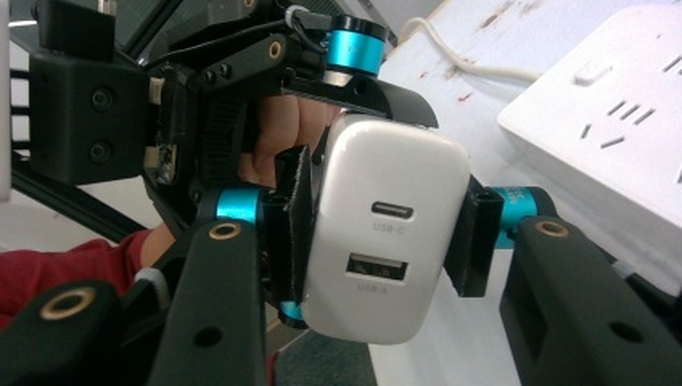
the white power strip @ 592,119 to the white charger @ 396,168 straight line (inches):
4.8
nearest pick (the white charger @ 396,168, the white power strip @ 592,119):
white charger
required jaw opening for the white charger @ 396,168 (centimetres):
3.4
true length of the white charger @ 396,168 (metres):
0.057
